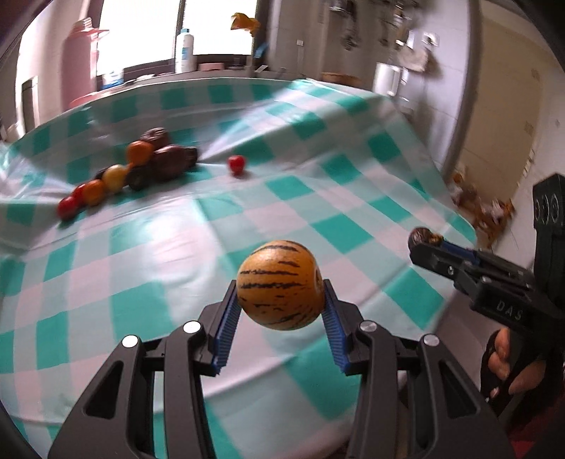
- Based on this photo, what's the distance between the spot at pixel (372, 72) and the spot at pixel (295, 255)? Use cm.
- The distance of the spot at pixel (372, 72) from the spot at pixel (295, 255) is about 157.1 cm.
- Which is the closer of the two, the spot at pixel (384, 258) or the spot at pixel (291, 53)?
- Of the spot at pixel (384, 258) and the spot at pixel (291, 53), the one in front from the camera's view is the spot at pixel (384, 258).
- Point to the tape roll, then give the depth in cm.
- The camera can't see the tape roll from here.
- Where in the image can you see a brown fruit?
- (422, 237)
